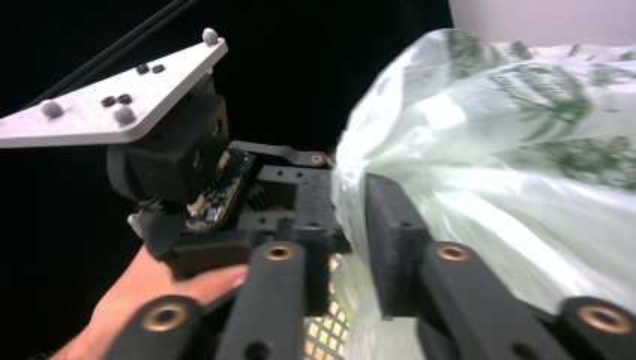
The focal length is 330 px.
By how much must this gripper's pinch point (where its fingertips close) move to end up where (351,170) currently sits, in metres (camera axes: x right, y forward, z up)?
(0.003, 0.000, 0.012)

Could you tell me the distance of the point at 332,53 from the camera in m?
1.48

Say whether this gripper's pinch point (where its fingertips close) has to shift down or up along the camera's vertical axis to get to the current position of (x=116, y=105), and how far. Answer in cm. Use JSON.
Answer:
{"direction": "up", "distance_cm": 3.4}

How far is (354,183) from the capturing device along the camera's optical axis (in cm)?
10.8

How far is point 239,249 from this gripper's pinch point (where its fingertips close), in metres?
0.05

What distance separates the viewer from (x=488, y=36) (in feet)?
5.08

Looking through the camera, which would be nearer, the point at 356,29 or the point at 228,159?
the point at 228,159

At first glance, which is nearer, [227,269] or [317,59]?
[227,269]

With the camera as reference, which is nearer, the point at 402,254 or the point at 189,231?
the point at 402,254

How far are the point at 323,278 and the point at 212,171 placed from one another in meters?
0.08

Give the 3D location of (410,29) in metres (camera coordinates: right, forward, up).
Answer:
(0.424, 1.468, 0.687)

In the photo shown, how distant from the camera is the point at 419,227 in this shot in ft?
0.25

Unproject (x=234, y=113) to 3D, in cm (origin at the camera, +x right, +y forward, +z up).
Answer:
(-33.6, 133.6, 27.7)

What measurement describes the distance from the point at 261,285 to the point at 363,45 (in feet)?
5.35

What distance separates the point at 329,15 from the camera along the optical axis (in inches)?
56.20

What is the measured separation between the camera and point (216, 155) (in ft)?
0.44

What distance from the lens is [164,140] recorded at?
115mm

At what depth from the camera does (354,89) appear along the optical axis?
5.355ft

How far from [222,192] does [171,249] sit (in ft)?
0.10

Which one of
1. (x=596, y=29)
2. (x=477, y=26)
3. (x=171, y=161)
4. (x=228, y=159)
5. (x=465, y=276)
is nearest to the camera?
(x=465, y=276)

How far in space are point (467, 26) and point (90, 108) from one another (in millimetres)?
1823

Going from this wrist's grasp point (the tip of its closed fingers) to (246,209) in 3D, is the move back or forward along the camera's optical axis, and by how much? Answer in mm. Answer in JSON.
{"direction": "forward", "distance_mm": 27}

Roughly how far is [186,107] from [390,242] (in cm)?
9.3

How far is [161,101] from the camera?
10.6cm

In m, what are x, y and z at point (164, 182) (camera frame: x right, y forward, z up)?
(-0.056, 0.120, -0.001)

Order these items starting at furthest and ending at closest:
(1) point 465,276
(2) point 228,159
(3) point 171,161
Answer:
1. (2) point 228,159
2. (3) point 171,161
3. (1) point 465,276
